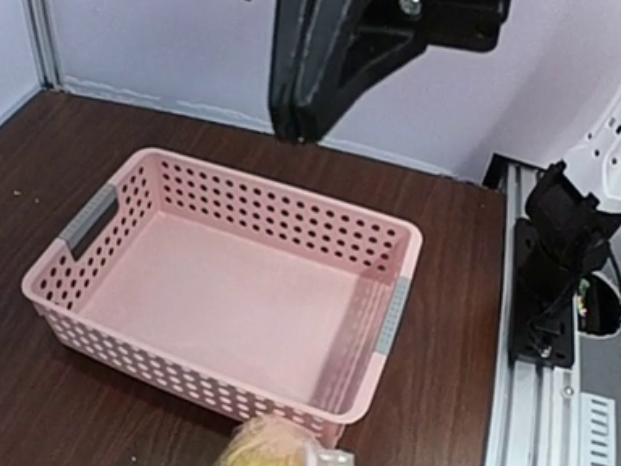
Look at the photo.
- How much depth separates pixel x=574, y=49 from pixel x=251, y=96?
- About 17.0 centimeters.
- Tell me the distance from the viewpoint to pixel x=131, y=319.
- About 48.7 centimeters.
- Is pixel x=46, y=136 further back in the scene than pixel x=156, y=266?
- Yep.
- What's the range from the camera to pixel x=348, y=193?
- About 63.9 centimeters.
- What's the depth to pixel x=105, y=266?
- About 51.6 centimeters.
